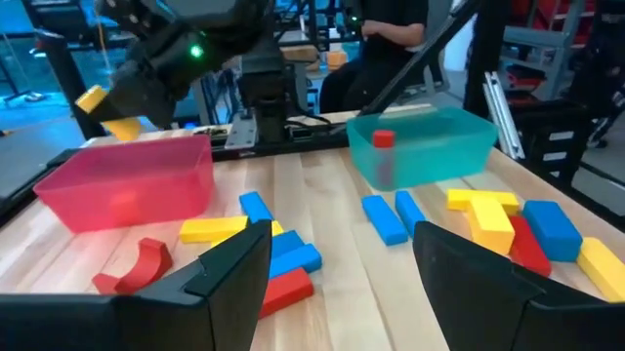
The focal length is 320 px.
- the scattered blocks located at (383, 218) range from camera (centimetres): 35
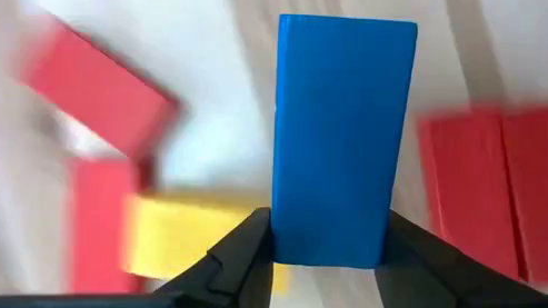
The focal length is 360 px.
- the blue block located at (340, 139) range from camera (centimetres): 8
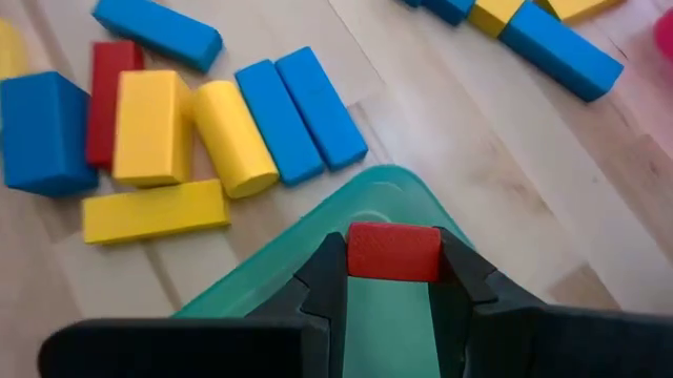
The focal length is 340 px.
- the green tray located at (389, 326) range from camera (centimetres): 19
